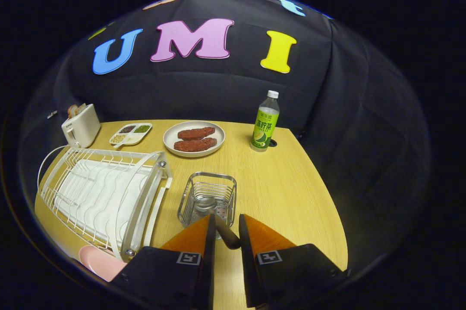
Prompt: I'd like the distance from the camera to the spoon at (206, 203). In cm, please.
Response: 22.3cm

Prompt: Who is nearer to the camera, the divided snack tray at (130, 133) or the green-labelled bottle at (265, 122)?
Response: The green-labelled bottle

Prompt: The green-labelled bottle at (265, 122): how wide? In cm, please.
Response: 5.8cm

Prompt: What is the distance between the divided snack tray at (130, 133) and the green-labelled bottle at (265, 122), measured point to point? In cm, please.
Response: 45.4cm

